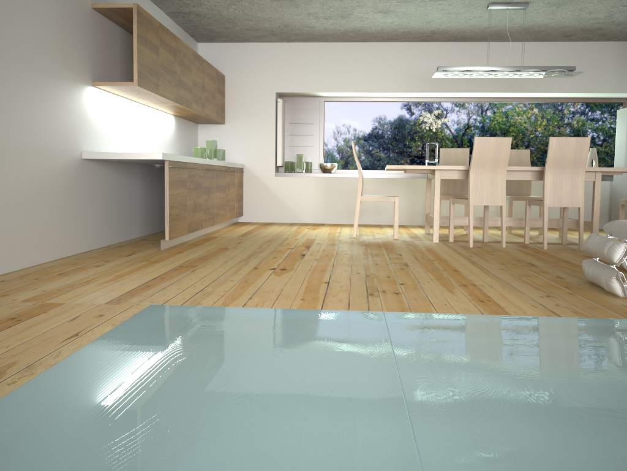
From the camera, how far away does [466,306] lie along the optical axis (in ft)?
8.73

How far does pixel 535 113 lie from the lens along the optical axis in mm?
7615

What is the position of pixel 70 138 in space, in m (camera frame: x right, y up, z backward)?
(-1.85, 0.61, -4.12)

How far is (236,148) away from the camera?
7511mm

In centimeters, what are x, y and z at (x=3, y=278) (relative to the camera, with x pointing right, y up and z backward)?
(-183, -35, -320)

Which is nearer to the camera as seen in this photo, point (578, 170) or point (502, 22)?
point (578, 170)

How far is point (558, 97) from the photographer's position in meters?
7.50

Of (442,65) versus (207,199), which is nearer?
(207,199)

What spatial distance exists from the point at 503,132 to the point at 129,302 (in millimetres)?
6369

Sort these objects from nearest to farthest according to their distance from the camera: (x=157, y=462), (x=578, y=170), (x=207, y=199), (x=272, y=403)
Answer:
(x=157, y=462) < (x=272, y=403) < (x=578, y=170) < (x=207, y=199)

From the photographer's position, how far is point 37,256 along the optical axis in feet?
12.2

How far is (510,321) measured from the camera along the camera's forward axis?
2.39 meters

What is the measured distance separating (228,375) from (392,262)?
2499 mm

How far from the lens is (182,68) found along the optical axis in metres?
5.57

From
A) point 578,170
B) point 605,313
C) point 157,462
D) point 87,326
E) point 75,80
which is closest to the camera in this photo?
point 157,462

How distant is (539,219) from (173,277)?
4.03m

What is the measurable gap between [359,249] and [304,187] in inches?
113

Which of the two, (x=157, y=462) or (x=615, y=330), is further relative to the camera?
(x=615, y=330)

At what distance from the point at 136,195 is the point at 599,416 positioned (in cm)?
478

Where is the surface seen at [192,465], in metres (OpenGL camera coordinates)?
(-0.26, -0.52, -1.15)

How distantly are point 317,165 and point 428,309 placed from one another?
5391 mm

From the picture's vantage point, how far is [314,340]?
2.06 m

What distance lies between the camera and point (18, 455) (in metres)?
1.18
